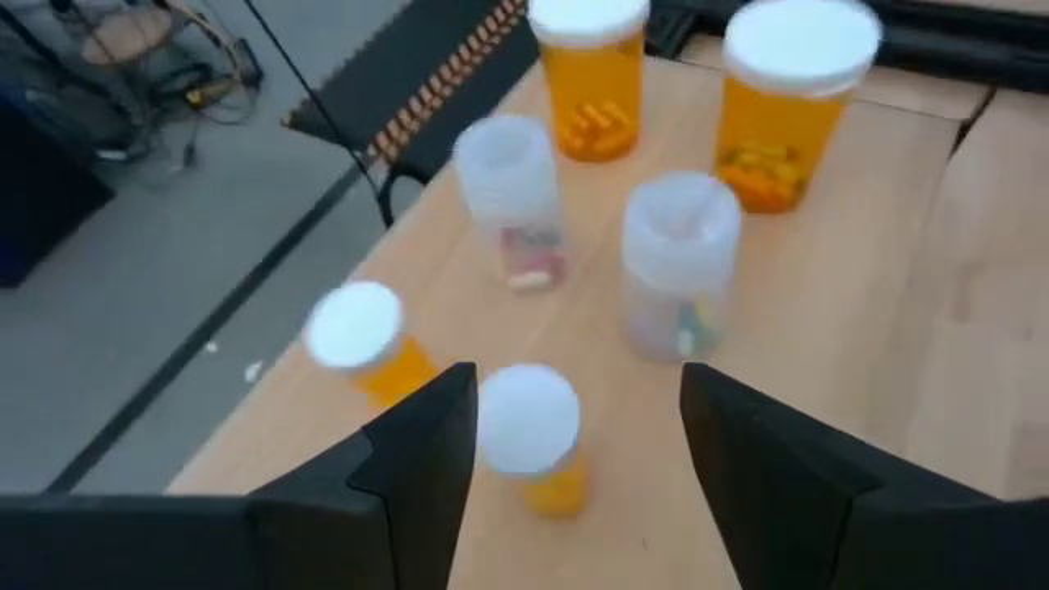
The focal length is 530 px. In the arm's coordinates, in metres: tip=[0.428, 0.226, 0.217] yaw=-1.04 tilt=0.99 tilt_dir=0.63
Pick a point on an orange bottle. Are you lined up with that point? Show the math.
Orange bottle: at (533, 433)
Going straight down, the gripper lands at: (580, 412)
Gap right in the image: about -0.011 m
Gap up in the image: about -0.004 m
Image right, in the arm's axes = (cos(yaw), sin(yaw)) = (cos(-1.04), sin(-1.04)) = (0.506, -0.862)
Image up, in the arm's axes = (-sin(yaw), cos(yaw)) = (0.862, 0.506)
Move = gap right * image right + gap up * image up = -0.011 * (0.506, -0.862) + (-0.004) * (0.862, 0.506) = (-0.009, 0.007) m
New position = tip + move = (0.428, 0.226) + (-0.009, 0.007) = (0.419, 0.233) m
Distance to move = sqrt((-0.009)^2 + 0.007^2) = 0.011 m
Lined up (within 0.02 m)? 0.011 < 0.02, so yes
